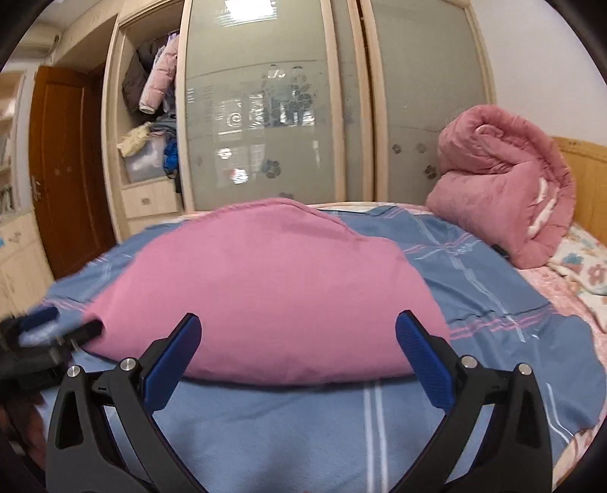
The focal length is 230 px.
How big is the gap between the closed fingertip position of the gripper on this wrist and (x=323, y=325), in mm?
112

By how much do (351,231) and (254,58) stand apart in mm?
1028

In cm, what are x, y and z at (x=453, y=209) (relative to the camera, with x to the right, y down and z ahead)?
(55.6, -14.0, 71.0)

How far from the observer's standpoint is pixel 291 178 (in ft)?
3.56

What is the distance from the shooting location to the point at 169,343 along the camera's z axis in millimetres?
80

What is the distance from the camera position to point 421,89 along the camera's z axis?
2.896ft

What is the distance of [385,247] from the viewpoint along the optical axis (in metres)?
0.39

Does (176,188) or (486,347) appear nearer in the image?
(486,347)

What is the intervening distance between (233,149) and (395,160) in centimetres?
79.8

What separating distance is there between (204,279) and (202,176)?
0.97 m

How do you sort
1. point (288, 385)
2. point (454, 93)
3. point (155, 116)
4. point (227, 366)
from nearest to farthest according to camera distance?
point (227, 366) < point (288, 385) < point (454, 93) < point (155, 116)

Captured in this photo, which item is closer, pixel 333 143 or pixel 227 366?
pixel 227 366

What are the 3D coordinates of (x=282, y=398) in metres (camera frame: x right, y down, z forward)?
(-0.020, 0.168, 0.221)

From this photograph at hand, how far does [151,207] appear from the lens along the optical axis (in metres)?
1.18

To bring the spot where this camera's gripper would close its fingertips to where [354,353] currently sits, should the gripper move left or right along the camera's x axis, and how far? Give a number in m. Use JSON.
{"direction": "right", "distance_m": 0.054}

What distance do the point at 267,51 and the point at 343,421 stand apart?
131.7 cm

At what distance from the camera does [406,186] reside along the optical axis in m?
1.09

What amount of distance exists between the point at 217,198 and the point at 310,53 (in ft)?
2.88

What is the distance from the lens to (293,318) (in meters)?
0.23

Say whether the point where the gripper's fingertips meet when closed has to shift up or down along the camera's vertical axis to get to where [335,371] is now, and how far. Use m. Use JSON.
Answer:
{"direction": "down", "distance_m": 0.089}

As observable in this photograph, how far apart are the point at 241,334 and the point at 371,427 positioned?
16.7 cm

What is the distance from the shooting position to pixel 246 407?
0.21 meters

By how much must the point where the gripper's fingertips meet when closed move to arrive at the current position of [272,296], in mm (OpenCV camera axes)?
(-30, 16, 118)

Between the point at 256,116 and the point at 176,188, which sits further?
the point at 176,188

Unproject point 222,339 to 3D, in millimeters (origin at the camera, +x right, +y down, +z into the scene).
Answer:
(-80, 95, 219)

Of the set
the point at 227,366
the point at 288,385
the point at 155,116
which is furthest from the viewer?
the point at 155,116

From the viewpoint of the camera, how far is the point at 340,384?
0.776ft
